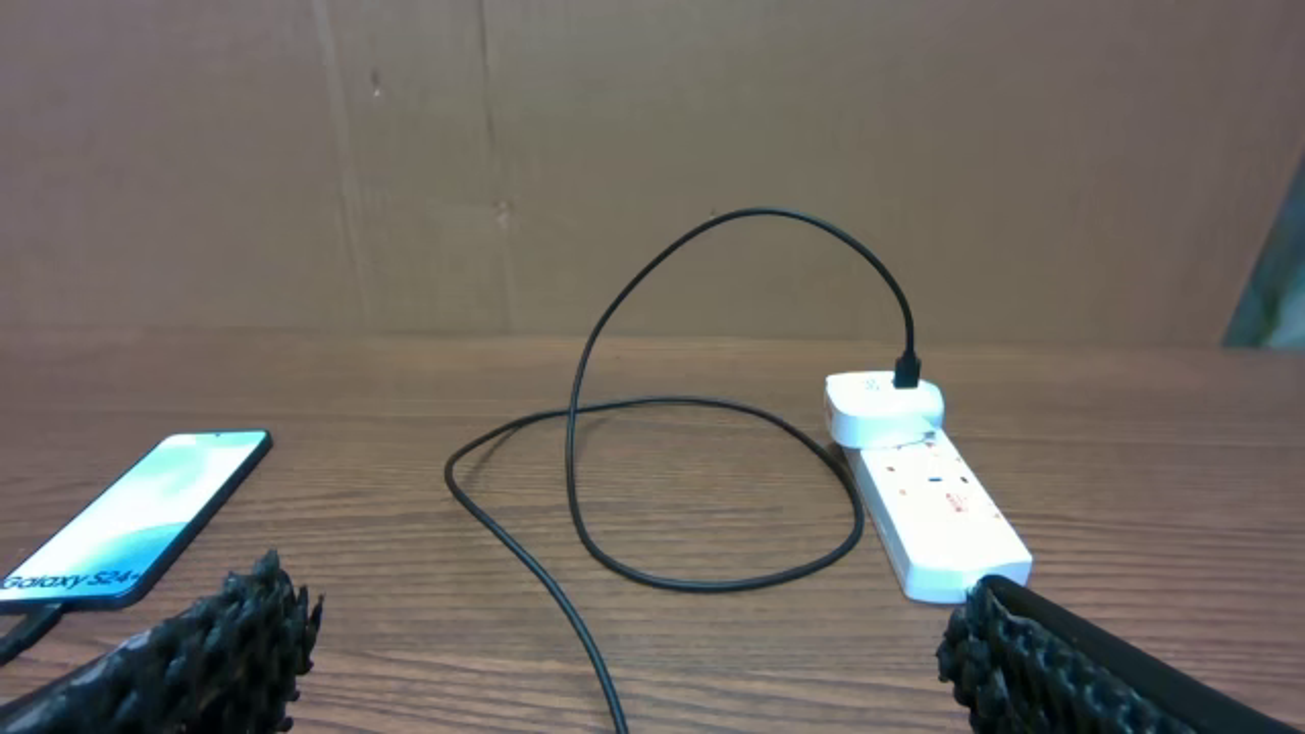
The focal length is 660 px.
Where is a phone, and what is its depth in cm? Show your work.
Position in the image: (107, 557)
Edge pixels: (55, 603), (251, 431)
Apparent size = √((251 − 55)² + (603 − 431)²) = 261 px
Physical size ≈ 15.0 cm
Depth = focal length × physical size / apparent size = 660 × 15.0 / 261 = 37.9 cm
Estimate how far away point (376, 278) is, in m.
0.631
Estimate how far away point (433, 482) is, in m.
0.430
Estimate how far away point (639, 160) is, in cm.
56.8
